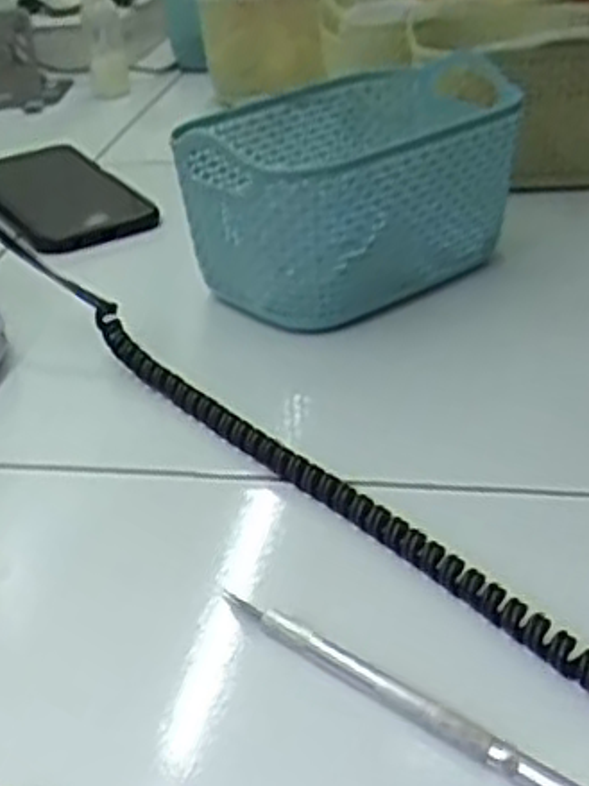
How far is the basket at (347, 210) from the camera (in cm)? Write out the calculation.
Edges: (178, 184), (523, 97)
Actual size ≈ 18.6 cm
Apparent size = √((523 − 178)² + (184 − 97)²) = 356 px
Focal length ≈ 1030 px
Distance = focal length × actual size ÷ apparent size = 1030 × 18.6 ÷ 356 = 53.8 cm
